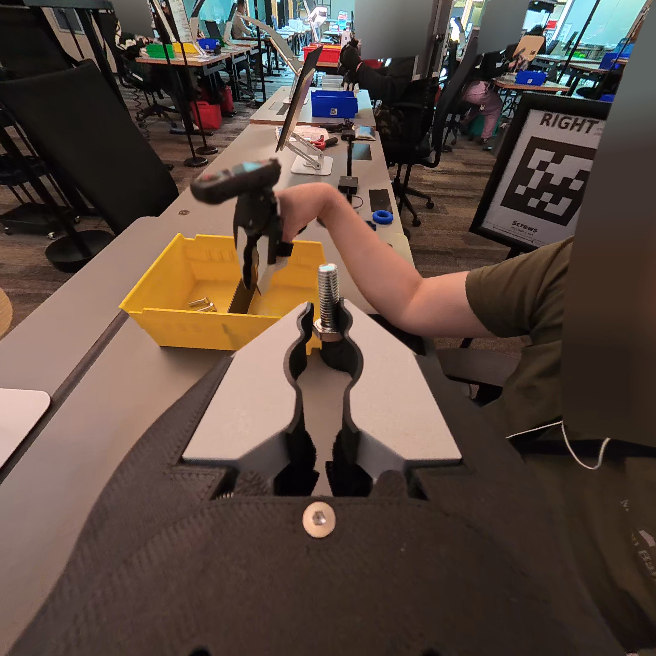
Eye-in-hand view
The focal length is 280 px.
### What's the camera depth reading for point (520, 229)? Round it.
I'd estimate 27 inches.

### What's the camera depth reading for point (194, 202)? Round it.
I'd estimate 36 inches.

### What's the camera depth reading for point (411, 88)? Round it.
I'd estimate 62 inches.

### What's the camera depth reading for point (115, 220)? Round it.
I'd estimate 33 inches.

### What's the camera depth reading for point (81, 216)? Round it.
I'd estimate 86 inches.

